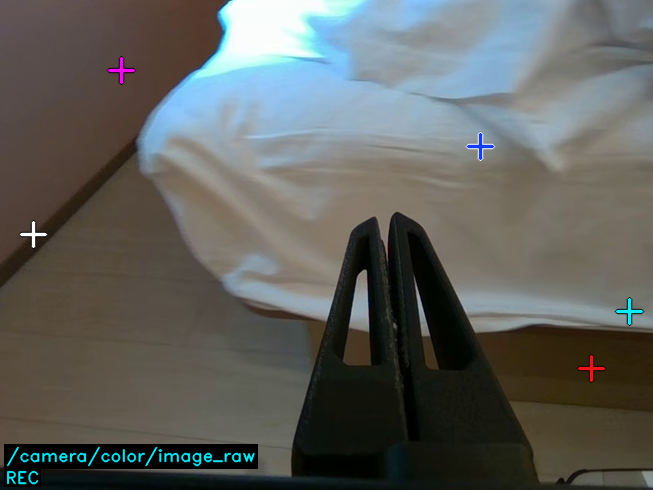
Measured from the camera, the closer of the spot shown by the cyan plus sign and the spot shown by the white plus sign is the spot shown by the cyan plus sign.
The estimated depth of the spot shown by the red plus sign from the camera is 26.1 inches.
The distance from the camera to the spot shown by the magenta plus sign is 64.6 inches.
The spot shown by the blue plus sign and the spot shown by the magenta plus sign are 62.4 inches apart.
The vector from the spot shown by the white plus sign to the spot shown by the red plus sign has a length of 55.1 inches.
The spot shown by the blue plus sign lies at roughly 18.0 inches from the camera.
